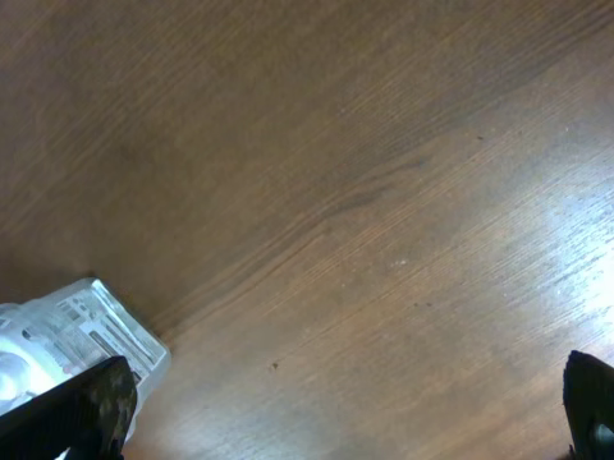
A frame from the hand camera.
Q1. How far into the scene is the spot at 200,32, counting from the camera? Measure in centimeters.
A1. 33

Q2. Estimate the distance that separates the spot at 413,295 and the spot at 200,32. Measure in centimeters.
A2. 28

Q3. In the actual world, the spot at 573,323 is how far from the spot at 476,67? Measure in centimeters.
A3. 23

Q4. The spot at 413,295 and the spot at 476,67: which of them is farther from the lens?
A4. spot at 413,295

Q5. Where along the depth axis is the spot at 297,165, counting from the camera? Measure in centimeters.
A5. 34

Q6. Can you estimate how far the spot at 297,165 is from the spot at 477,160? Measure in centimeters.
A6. 15

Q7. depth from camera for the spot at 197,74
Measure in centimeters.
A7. 34

